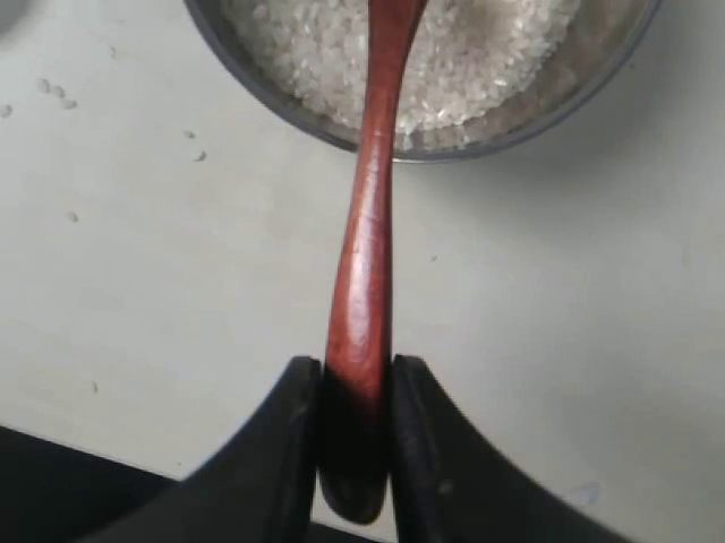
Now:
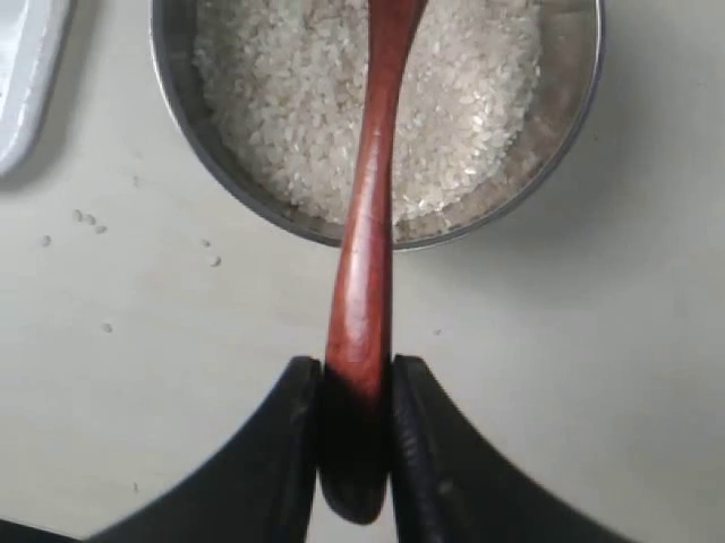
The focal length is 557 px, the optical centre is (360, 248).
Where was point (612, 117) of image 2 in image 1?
[653, 43]
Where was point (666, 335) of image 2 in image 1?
[667, 285]
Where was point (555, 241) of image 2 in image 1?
[571, 175]
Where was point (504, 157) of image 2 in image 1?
[540, 71]
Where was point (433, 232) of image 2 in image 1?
[448, 147]
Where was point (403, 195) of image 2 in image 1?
[423, 101]
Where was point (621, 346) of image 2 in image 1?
[619, 292]
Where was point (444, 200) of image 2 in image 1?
[467, 113]
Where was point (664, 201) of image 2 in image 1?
[691, 144]
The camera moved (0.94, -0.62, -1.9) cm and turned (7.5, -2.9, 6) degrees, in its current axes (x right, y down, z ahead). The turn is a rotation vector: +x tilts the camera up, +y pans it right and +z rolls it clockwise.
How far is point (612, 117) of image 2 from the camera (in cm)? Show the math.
Match in image 1: (653, 43)
Lens distortion: small
Without the rotation = (653, 43) rotated by (-7.5, 2.9, -6) degrees = (657, 88)
Parallax in x = 657 - 612 = 45 px
Pixels from centre = 657 - 360 = 297 px
Depth = (focal length * move right - pixels from centre * move ahead) / parallax = (557 * 0.94 - 297 * (-1.9)) / 45 = (523.58 - (-564.3)) / 45 = 1087.88 / 45 = 24.2 cm
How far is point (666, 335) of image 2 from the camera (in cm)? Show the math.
Match in image 1: (667, 285)
Lens distortion: small
Without the rotation = (667, 285) rotated by (-7.5, 2.9, -6) degrees = (716, 326)
Parallax in x = 716 - 666 = 50 px
Pixels from centre = 716 - 360 = 356 px
Depth = (focal length * move right - pixels from centre * move ahead) / parallax = (557 * 0.94 - 356 * (-1.9)) / 50 = (523.58 - (-676.4)) / 50 = 1199.98 / 50 = 24.0 cm
